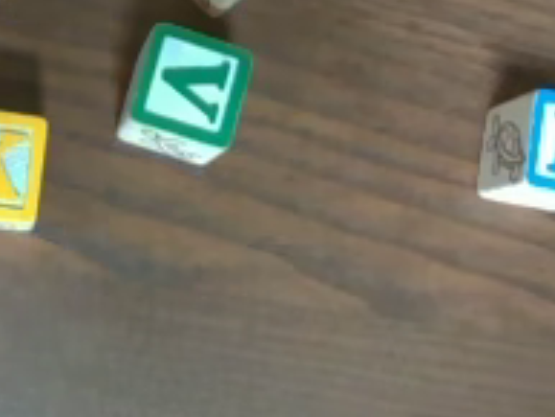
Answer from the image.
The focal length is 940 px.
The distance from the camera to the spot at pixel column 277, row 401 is 0.297 metres.
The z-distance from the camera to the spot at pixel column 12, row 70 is 0.283 metres.
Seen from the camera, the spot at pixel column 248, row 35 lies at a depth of 0.306 metres.
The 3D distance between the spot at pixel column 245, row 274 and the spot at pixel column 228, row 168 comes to 0.034 metres.
